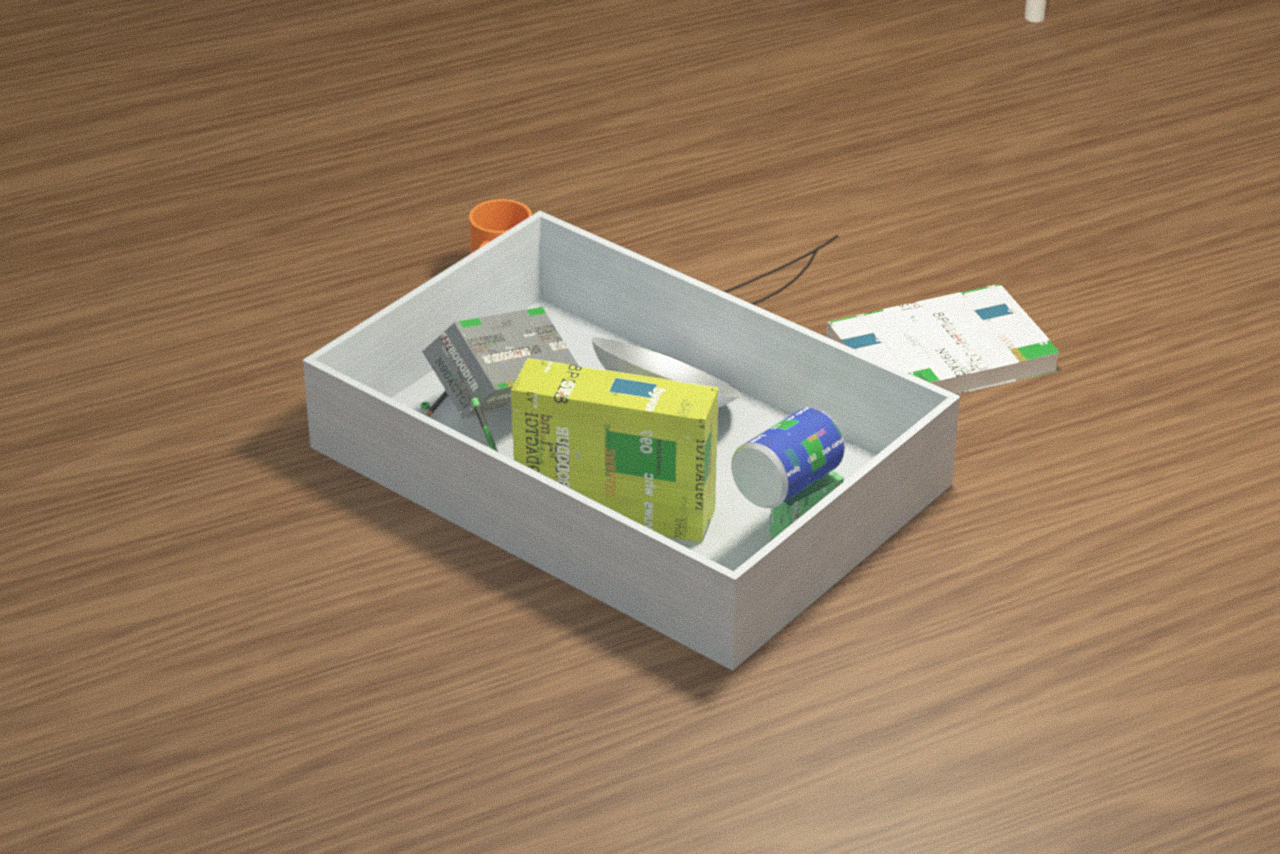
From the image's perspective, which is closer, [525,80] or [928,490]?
[928,490]

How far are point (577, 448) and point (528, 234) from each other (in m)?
0.427

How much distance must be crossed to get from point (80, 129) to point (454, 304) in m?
0.754

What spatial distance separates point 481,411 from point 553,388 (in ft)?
0.430

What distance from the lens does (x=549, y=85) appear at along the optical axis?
375.4cm

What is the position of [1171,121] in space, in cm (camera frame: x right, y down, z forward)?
(71.5, -41.1, 367.7)

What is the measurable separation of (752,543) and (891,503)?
0.509 feet

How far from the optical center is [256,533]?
2961mm

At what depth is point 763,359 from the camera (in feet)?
10.246

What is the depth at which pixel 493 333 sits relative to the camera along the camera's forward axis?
304.5cm

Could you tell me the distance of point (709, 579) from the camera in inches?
107.79

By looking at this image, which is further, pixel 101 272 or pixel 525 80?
pixel 525 80

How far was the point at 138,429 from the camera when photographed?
3.113 metres

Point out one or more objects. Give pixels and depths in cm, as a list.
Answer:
- book (953,340): 321.2 cm
- pencil (484,424): 298.0 cm

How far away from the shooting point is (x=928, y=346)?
320.2 centimetres

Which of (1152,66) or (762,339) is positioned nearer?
(762,339)

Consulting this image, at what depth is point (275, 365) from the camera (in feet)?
10.550

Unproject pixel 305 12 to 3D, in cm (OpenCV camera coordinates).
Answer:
(-48.0, -59.5, 392.3)
